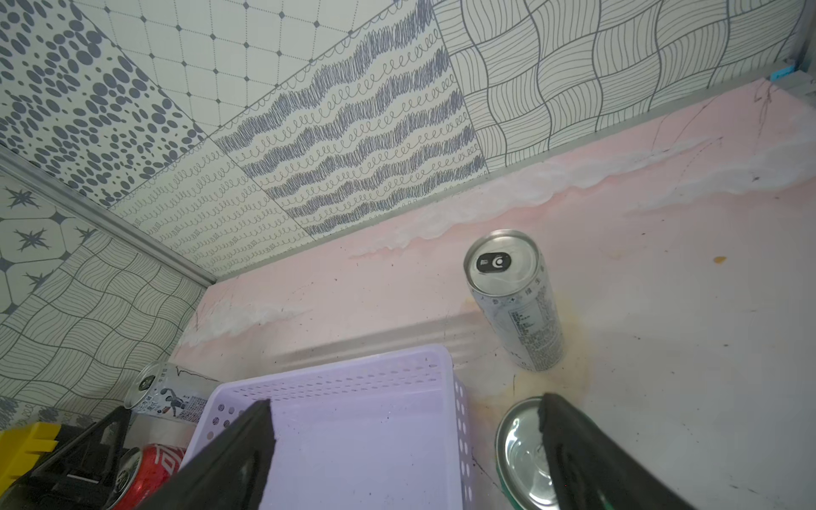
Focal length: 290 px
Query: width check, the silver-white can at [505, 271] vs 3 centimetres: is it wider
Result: Yep
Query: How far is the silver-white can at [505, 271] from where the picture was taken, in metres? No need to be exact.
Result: 0.20 metres
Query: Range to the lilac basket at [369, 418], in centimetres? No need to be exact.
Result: 34 centimetres
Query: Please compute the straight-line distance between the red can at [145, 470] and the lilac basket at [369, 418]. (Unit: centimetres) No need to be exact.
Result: 26 centimetres
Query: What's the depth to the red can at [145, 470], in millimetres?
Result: 327 millimetres
